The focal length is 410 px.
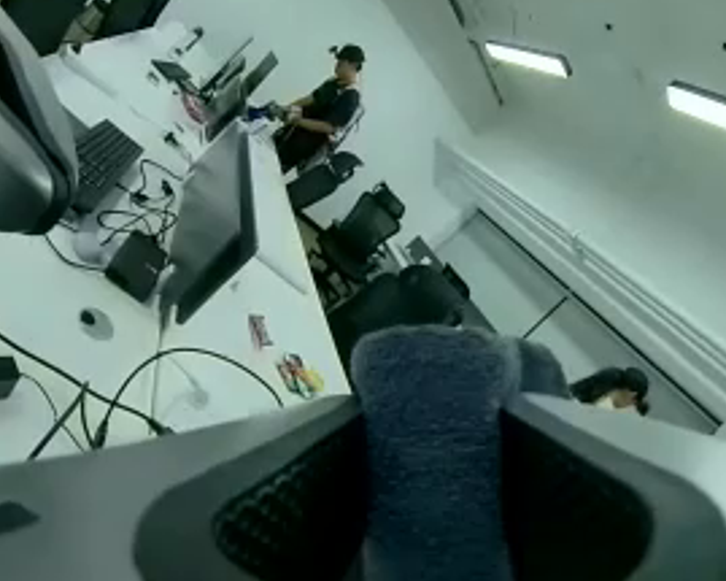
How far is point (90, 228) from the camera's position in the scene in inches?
30.55

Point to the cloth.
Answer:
[430, 482]

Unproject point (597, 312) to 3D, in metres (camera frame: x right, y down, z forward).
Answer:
(2.103, 0.274, 3.364)

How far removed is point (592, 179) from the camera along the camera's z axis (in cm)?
353.5

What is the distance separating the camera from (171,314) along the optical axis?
0.853 meters

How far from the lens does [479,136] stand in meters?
5.089

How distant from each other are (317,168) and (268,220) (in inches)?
32.68

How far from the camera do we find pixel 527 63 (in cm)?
288.7

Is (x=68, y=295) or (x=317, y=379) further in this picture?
(x=317, y=379)

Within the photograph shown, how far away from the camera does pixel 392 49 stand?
4.202 metres

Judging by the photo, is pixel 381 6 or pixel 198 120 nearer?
pixel 198 120

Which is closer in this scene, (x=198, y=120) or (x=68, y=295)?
(x=68, y=295)

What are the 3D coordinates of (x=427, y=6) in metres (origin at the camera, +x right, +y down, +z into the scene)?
(0.669, -3.325, 4.006)

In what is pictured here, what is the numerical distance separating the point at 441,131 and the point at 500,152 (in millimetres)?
879

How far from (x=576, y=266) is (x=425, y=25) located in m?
3.321

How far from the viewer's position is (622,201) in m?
3.212

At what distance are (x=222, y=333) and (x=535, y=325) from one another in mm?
3470

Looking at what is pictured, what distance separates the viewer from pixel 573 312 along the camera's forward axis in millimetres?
3583
